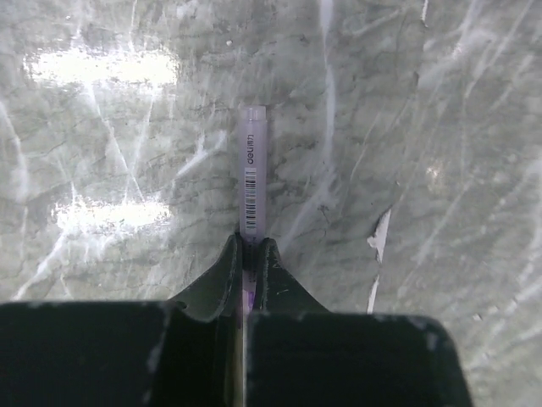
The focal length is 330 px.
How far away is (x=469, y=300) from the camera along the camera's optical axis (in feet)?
0.618

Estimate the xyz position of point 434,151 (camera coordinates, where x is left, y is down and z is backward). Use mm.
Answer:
(-75, -25, -151)

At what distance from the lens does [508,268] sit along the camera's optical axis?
0.184 m

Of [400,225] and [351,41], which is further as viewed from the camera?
[400,225]

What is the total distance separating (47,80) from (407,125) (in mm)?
143

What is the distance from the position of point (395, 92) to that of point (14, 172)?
0.156 meters

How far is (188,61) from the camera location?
0.402 feet

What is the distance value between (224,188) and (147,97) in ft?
0.153

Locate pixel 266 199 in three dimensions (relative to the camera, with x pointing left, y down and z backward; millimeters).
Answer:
(2, -3, -147)

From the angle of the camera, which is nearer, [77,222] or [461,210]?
[77,222]

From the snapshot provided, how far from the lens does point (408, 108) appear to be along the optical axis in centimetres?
14.2

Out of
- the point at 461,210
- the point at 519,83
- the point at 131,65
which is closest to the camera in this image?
the point at 131,65

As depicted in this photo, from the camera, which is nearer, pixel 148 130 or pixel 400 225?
pixel 148 130

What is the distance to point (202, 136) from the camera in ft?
0.437

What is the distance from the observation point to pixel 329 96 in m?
0.135

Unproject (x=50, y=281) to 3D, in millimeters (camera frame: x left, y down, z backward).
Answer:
(98, 34, -147)

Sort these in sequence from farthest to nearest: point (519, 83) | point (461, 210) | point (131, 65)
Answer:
point (461, 210) → point (519, 83) → point (131, 65)

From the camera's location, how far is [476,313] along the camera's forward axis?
0.633 feet

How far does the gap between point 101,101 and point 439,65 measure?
0.136m

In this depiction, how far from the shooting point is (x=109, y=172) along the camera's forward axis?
0.133 meters

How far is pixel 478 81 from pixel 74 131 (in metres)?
0.167

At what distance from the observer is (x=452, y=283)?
18.2cm

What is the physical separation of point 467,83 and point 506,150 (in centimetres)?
4.1
